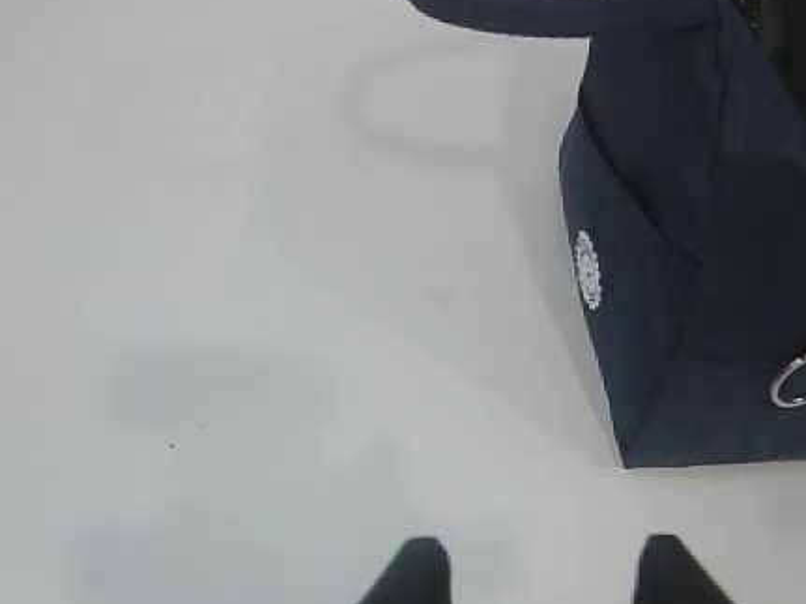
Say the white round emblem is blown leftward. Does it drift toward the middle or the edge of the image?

the middle

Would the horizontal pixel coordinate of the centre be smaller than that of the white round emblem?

yes

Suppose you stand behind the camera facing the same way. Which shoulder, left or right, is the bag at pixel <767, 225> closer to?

right

